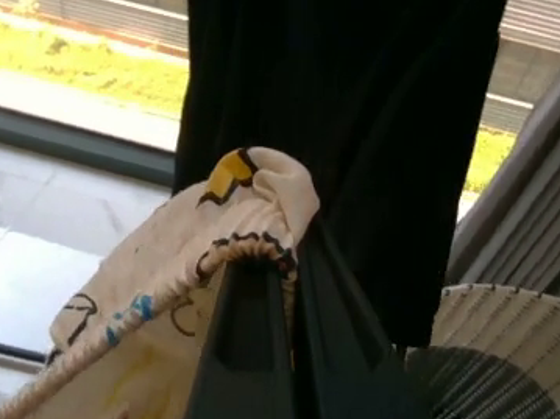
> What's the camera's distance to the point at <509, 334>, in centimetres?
106.4cm
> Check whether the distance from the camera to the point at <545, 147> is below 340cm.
yes
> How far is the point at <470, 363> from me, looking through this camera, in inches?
43.6in
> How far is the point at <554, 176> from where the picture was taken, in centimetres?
158.3cm
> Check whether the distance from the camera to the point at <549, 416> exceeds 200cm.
no
